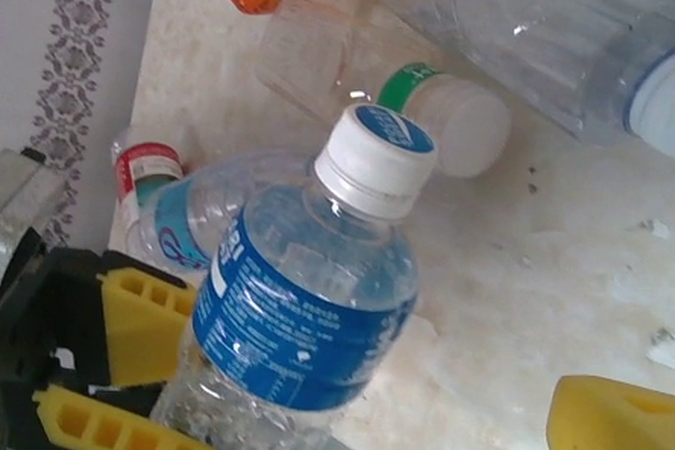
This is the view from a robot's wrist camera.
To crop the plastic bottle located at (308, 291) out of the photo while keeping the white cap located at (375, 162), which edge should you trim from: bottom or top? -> bottom
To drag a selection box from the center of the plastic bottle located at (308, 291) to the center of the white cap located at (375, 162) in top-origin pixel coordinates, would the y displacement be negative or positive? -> negative
